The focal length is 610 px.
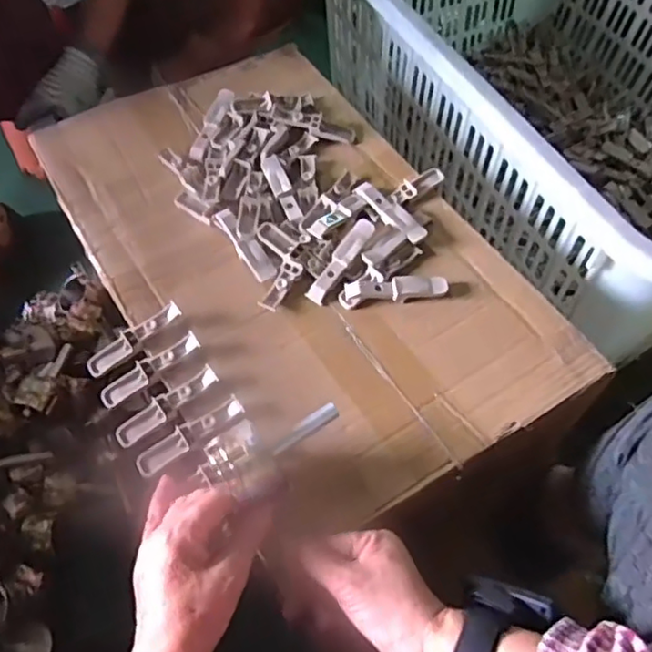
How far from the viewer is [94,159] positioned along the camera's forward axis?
2.321 ft

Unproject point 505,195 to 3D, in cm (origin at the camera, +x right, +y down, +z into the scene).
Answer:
(22.0, -16.0, 74.2)

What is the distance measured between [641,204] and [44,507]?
102.4 cm

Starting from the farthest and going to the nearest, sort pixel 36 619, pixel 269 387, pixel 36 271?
pixel 36 271 → pixel 36 619 → pixel 269 387

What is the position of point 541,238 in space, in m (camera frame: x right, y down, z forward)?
(0.255, -0.104, 0.718)

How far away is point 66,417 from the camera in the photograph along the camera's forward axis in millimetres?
813

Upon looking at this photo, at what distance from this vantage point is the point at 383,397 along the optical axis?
0.556 m

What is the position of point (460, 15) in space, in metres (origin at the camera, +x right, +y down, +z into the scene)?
(0.263, -0.609, 1.186)

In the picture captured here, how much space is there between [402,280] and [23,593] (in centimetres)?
57.6

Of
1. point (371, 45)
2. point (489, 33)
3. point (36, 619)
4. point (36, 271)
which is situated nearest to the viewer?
point (36, 619)

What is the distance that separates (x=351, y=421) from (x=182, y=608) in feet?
0.663

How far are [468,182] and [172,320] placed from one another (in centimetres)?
43.9

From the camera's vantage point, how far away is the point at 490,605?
0.415m

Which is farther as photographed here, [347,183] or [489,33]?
[489,33]

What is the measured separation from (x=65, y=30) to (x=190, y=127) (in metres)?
0.320

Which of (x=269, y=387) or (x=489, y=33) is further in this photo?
(x=489, y=33)

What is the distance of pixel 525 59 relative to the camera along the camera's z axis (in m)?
1.188

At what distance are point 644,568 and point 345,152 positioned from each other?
1.673 feet

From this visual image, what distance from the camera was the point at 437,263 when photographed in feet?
2.057

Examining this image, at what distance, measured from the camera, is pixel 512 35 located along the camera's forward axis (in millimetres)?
1226

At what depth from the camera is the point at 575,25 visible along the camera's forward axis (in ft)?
3.790

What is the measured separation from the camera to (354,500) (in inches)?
19.93

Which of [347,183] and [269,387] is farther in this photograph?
[347,183]
